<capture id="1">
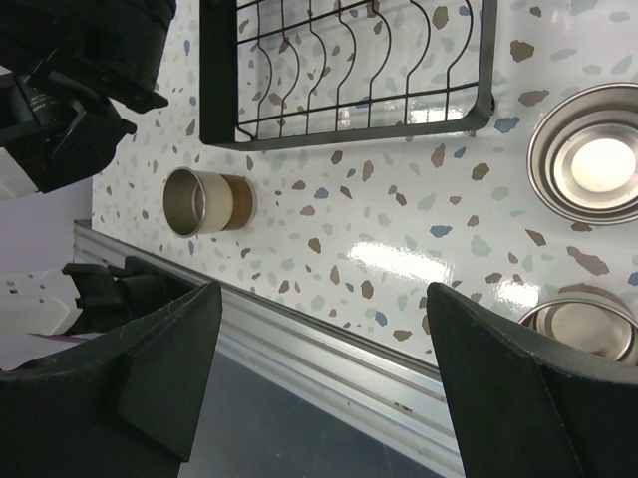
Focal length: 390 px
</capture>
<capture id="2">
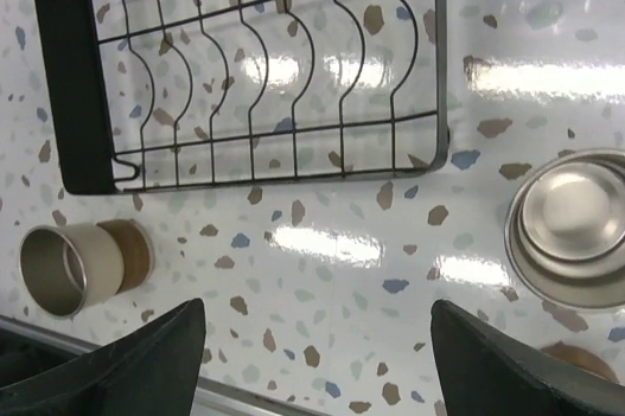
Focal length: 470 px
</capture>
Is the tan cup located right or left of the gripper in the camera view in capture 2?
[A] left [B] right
A
